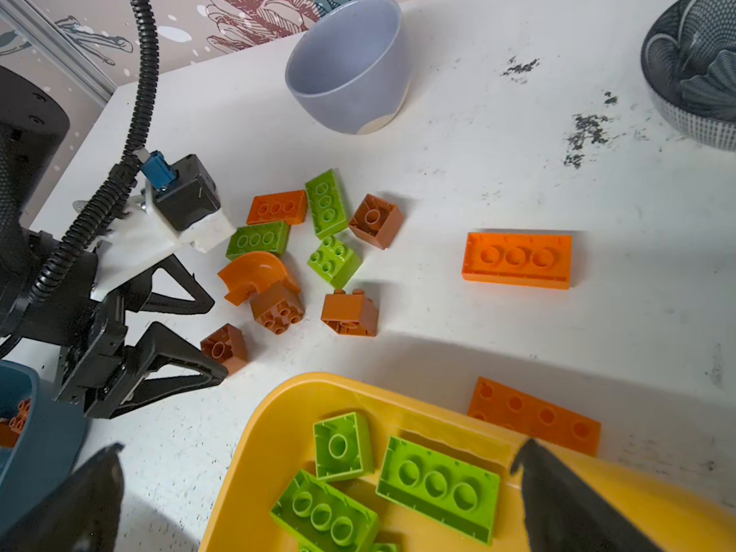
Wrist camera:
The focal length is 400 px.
(1) Is the green square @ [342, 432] too big across to fit between gripper fingers set to 9 cm?
Solution: no
(2) How must the green brick @ [429, 482] translate in the camera frame (left/right, up/down, forward/back) to arrive where the green square @ [342, 432] is?
Solution: left 4.9 cm / up 1.3 cm / forward 3.0 cm
